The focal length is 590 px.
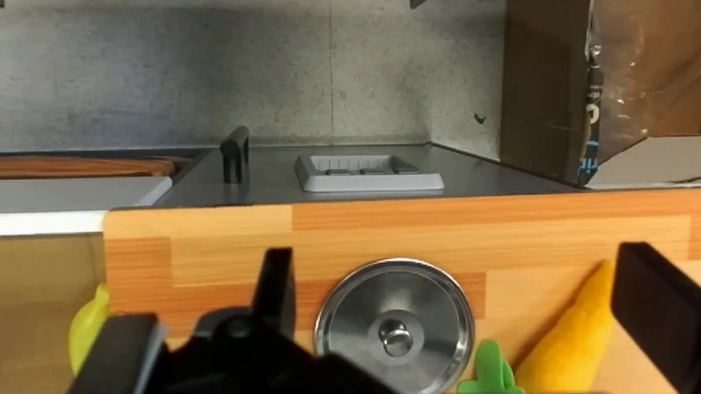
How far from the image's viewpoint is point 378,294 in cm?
35.4

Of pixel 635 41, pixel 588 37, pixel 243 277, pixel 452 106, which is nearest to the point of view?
pixel 243 277

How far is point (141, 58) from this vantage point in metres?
0.881

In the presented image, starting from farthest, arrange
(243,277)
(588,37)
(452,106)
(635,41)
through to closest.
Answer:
(452,106), (635,41), (588,37), (243,277)

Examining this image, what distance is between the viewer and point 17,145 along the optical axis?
2.895 ft

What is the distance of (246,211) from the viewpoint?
342mm

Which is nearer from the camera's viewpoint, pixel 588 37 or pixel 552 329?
pixel 552 329

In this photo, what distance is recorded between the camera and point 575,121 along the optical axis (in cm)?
53.9

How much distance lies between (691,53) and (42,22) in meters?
0.946

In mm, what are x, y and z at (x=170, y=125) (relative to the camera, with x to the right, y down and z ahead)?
(-273, -110, 903)

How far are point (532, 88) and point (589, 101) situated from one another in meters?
0.219

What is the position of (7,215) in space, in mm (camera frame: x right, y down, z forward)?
(-212, 11, 367)

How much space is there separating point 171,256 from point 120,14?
650mm

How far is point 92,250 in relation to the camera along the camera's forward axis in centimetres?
42.2

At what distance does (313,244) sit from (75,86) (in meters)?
0.680

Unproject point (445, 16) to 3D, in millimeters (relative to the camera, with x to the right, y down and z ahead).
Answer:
(149, -282, 922)

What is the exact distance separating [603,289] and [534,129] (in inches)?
15.16

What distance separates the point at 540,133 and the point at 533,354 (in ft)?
1.252

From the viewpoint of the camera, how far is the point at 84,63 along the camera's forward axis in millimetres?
873

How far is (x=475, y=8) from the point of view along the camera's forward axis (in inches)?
36.37

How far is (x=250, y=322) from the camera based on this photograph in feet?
0.378

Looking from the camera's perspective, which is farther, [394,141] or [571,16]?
[394,141]

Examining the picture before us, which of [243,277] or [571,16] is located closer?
[243,277]
